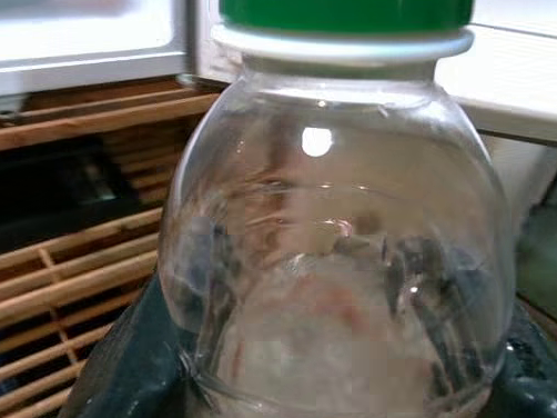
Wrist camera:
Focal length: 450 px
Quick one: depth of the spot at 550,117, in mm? 340 millimetres
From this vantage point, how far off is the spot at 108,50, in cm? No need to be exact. 44 centimetres
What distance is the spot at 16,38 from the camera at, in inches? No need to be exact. 17 inches
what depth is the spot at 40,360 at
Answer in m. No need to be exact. 0.54 metres
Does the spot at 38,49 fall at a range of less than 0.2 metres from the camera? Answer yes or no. no
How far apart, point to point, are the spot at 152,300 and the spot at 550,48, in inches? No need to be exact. 16 inches
